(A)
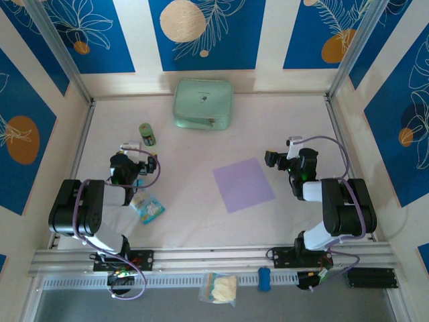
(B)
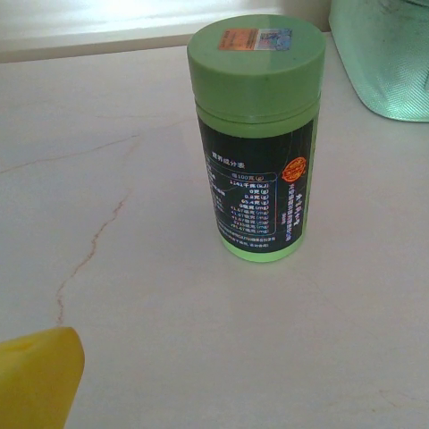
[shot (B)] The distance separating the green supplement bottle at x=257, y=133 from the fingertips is 70mm.
